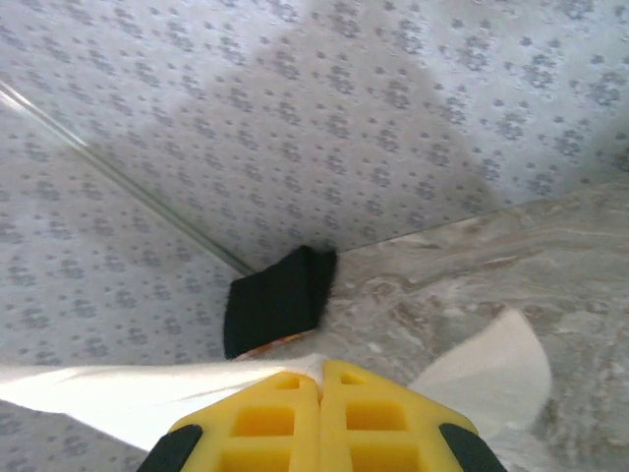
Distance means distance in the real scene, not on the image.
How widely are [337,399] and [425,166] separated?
63.5 cm

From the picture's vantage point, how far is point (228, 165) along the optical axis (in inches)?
31.38

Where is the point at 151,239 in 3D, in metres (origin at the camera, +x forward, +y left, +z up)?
(0.948, 0.406, -0.007)

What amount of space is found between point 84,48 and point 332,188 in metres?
0.503

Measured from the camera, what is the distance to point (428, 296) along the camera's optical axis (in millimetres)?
682

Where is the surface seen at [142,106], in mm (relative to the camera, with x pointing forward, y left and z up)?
(729, 330, 248)

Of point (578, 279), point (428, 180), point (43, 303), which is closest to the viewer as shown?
point (578, 279)

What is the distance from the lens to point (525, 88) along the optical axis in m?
0.509

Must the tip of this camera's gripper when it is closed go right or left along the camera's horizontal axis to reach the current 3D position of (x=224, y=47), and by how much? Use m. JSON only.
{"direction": "left", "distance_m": 0.141}

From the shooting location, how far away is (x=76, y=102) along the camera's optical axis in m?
0.768

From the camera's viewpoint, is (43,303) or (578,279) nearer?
(578,279)

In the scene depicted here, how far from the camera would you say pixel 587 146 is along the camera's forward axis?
549 millimetres

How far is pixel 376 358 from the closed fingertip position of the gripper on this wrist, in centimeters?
61.9

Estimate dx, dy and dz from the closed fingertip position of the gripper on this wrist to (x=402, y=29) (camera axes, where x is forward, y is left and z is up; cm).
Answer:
(40.1, -11.1, 30.3)

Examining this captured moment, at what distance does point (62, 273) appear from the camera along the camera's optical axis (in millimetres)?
791

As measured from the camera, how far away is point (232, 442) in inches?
2.34

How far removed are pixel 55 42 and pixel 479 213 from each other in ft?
2.678

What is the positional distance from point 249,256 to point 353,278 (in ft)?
1.181

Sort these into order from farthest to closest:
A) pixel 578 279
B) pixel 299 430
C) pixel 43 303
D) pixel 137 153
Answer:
pixel 137 153, pixel 43 303, pixel 578 279, pixel 299 430

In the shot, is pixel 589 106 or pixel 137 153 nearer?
pixel 589 106

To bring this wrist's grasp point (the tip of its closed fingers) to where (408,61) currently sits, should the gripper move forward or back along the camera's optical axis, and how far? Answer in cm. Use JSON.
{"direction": "forward", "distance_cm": 43.1}

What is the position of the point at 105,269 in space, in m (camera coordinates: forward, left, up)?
(0.854, 0.471, -0.075)

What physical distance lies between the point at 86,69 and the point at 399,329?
734mm

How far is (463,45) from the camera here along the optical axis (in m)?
0.489

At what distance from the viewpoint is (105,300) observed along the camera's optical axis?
0.840 m

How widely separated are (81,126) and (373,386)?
0.948m

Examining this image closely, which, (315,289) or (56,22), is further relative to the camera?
(315,289)
